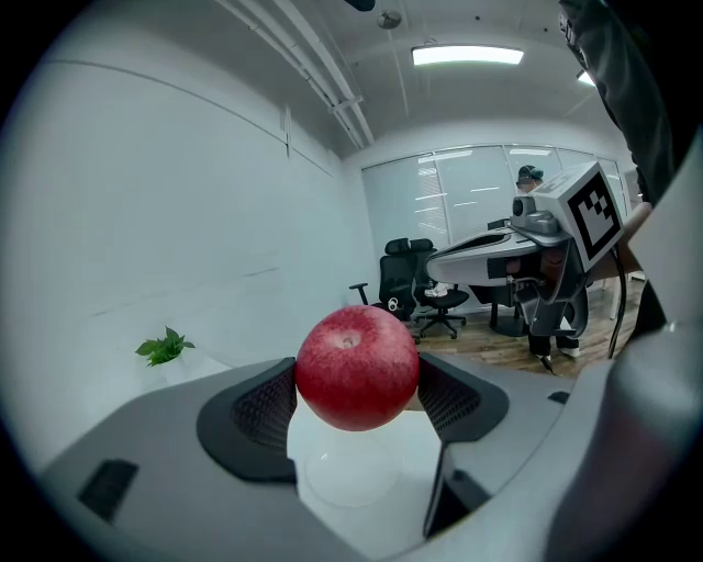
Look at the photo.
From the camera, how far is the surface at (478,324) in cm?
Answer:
182cm
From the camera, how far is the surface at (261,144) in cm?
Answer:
91cm
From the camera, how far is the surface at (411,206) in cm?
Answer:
228cm
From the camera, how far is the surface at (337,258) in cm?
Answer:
196cm
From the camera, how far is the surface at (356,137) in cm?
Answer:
196cm
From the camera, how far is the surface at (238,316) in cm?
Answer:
77cm
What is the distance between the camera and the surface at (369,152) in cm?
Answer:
224cm
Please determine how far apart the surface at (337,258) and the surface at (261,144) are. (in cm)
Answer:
136cm
